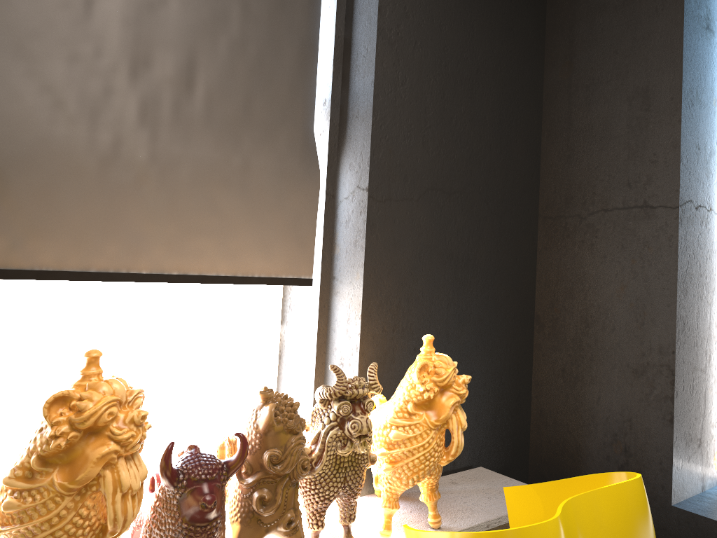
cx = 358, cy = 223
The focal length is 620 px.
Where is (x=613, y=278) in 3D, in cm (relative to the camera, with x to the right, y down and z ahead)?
(114, 24, 276)

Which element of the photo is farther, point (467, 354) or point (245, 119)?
point (467, 354)

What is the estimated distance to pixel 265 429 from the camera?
1.61 metres

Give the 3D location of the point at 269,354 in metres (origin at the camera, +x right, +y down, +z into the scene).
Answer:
(-0.39, 0.57, 2.69)

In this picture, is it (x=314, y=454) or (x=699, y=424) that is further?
(x=699, y=424)

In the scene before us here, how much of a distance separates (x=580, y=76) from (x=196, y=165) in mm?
1885

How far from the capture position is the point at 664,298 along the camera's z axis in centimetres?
258

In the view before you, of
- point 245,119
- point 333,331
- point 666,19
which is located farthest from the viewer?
point 666,19

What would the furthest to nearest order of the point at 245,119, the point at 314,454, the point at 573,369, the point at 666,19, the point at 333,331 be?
the point at 573,369, the point at 666,19, the point at 333,331, the point at 245,119, the point at 314,454

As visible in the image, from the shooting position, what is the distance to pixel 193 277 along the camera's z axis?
2.18m

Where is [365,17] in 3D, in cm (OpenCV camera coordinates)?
(3, -83, 251)

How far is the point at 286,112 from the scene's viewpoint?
244 centimetres

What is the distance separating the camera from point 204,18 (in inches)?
87.6

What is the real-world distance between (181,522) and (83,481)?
0.93 feet

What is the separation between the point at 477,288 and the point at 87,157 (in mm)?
1707

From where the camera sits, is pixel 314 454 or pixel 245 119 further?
pixel 245 119

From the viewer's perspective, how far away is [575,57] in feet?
9.84

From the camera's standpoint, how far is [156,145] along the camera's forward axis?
6.88ft

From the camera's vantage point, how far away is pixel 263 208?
7.73ft

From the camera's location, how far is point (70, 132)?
6.32 ft

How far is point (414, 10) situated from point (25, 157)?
1.58 meters

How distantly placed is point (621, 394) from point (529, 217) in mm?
904

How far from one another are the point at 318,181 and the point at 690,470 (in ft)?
6.46
